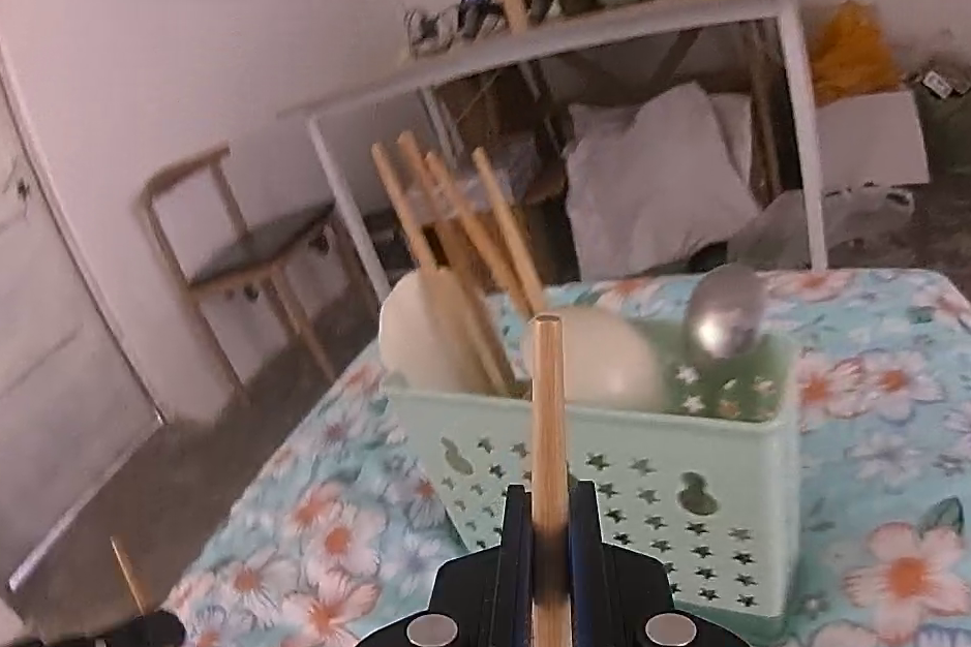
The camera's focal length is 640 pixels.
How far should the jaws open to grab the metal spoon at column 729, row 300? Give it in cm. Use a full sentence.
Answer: To grasp the metal spoon at column 729, row 300, the gripper must open about 3.1 cm.
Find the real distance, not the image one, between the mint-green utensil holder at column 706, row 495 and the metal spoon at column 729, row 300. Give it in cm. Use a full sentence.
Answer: As the crow flies, the mint-green utensil holder at column 706, row 495 to the metal spoon at column 729, row 300 is 7.7 cm.
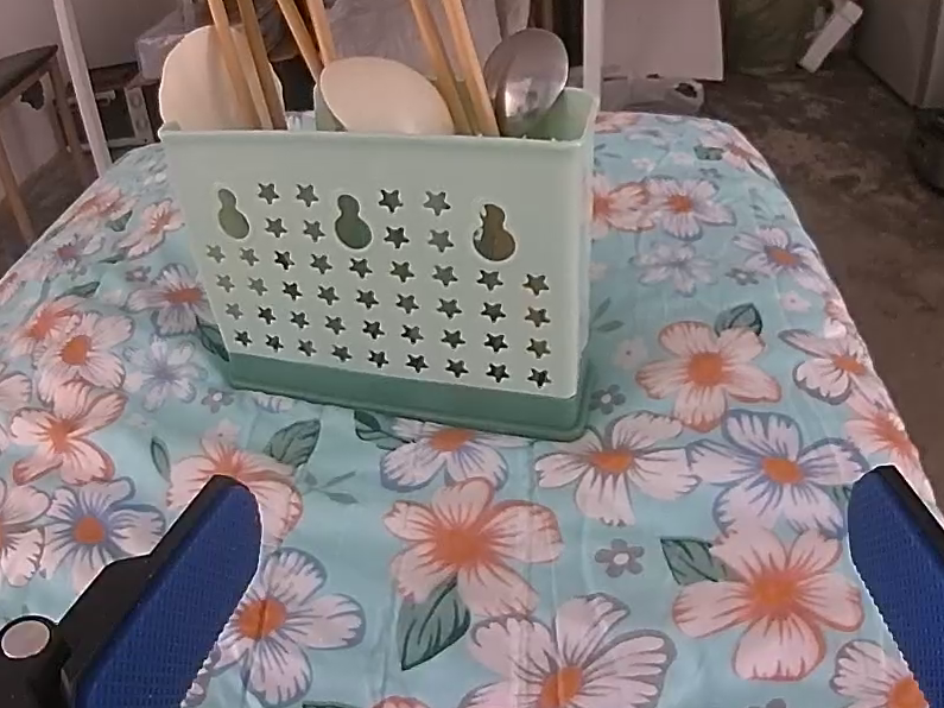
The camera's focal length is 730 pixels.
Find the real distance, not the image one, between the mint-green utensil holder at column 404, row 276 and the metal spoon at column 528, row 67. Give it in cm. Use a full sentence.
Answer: As the crow flies, the mint-green utensil holder at column 404, row 276 to the metal spoon at column 528, row 67 is 9.9 cm.
